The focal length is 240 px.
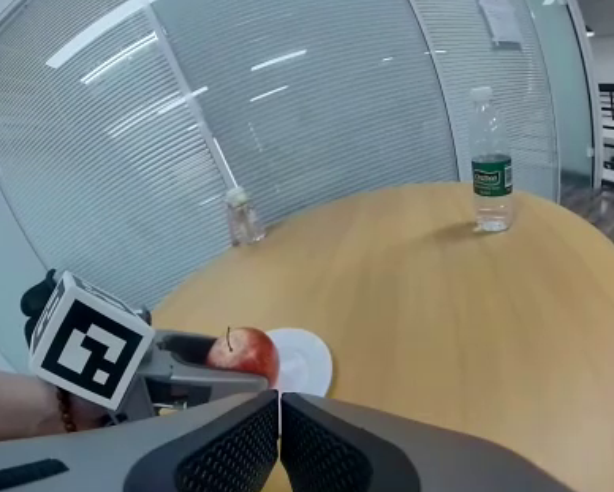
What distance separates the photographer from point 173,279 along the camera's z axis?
0.98m

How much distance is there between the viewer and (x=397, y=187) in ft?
2.50

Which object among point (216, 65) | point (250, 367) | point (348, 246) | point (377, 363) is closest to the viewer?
point (250, 367)

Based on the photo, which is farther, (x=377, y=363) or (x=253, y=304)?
(x=253, y=304)

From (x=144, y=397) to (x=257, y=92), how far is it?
3.307ft

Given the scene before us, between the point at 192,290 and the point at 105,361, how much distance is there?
520 millimetres

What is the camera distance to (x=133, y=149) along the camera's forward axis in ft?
2.59

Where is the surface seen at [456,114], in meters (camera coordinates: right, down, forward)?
(0.740, -0.656, 1.036)

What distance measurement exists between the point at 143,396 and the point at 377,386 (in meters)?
0.20

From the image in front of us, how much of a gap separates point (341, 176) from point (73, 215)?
1.20 metres

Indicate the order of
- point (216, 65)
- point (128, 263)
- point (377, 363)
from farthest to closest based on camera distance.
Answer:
point (128, 263)
point (216, 65)
point (377, 363)

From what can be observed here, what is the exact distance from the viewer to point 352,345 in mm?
262

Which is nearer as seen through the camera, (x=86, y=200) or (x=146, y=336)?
(x=146, y=336)

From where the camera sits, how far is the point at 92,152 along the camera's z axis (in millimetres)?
741

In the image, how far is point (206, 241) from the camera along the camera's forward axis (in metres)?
0.97

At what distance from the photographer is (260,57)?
0.80 metres

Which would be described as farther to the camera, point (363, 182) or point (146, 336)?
point (363, 182)

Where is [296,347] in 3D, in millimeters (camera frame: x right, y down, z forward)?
(-11, 125, 277)

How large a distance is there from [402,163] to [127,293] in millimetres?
1429

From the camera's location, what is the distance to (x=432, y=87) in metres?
0.97

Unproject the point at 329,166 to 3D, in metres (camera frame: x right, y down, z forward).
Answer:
(0.098, -0.333, 0.994)

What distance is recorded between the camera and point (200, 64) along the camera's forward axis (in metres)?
0.76

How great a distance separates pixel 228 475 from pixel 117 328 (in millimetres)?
119
